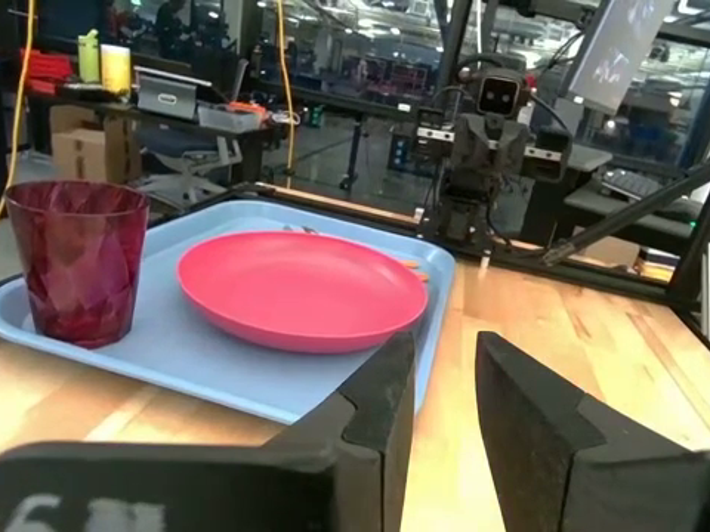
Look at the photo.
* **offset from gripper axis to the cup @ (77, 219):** left: 23.6 centimetres / down: 2.4 centimetres
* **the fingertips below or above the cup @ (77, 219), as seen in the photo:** below
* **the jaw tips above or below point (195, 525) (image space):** above
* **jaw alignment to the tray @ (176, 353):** left: 19.7 centimetres / down: 14.6 centimetres
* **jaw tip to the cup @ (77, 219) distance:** 32.8 centimetres
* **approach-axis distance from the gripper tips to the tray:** 25.3 centimetres
